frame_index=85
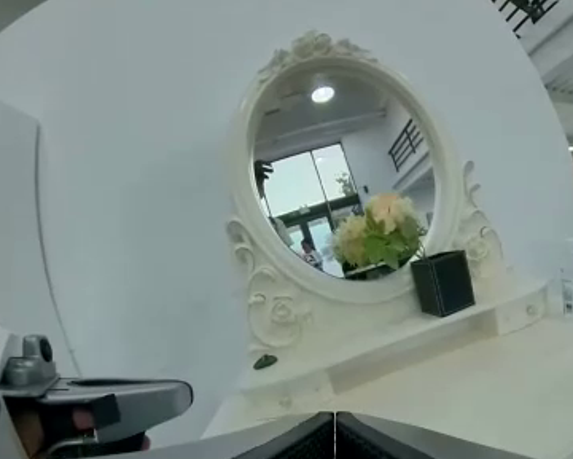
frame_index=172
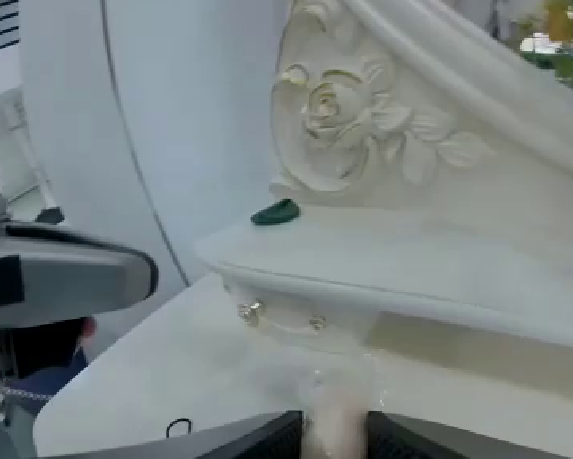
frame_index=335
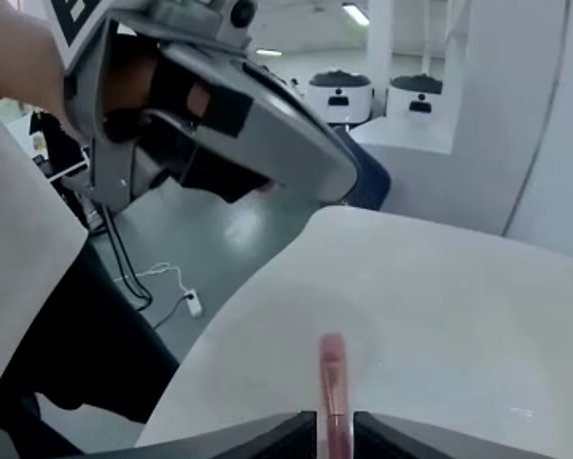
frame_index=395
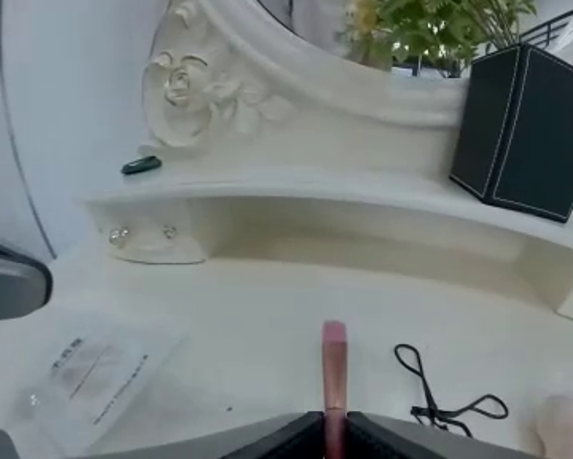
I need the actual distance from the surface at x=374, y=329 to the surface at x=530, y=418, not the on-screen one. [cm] 12.7 centimeters
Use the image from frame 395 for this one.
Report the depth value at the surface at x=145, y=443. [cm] 9.8 centimeters
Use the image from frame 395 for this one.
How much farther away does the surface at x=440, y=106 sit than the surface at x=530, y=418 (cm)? 13.7 centimeters
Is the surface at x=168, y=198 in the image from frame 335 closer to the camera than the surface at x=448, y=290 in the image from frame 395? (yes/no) No
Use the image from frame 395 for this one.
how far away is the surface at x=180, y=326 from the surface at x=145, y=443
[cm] 9.3 centimeters
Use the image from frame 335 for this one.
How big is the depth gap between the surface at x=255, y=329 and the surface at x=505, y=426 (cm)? 10.0 centimeters
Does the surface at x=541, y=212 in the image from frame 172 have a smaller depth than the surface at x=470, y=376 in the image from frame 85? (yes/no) Yes
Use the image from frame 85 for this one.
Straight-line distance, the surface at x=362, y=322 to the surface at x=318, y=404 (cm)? 20.6 centimeters
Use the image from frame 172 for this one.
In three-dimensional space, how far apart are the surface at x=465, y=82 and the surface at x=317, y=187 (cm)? 16.6 centimeters
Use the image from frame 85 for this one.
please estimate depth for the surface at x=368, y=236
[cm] 42.5 centimeters
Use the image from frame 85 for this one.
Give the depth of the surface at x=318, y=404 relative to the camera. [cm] 37.3 centimeters
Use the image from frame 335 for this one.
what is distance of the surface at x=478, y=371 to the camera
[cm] 9.9 centimeters
